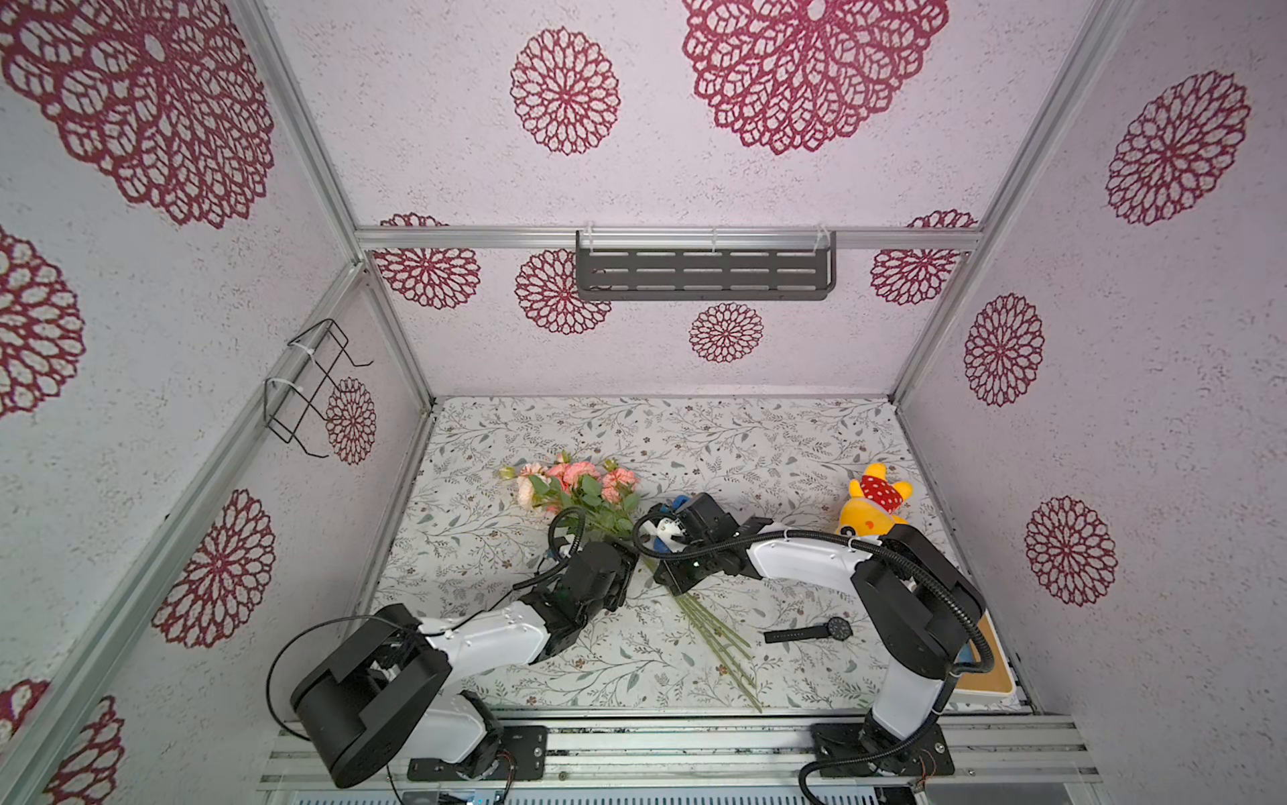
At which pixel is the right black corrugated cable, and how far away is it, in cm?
(866, 541), 54.3 cm
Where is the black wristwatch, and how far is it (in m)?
(841, 628), 0.871 m
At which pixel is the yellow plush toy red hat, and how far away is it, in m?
(875, 504), 0.964 m
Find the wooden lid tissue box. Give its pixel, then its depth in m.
(996, 685), 0.765 m
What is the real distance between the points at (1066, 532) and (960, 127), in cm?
68.2
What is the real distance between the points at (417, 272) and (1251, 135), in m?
1.225
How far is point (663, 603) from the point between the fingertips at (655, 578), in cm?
4.8
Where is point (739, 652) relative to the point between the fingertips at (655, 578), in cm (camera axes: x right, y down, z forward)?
13.8, 10.4, -7.4
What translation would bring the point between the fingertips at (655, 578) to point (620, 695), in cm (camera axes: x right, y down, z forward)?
-5.9, 16.4, -10.0
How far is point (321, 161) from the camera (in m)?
0.830
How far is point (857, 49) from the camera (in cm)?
74.3
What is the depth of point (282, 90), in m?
0.750
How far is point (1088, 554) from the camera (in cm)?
76.2
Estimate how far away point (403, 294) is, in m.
1.052
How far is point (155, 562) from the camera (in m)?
0.552
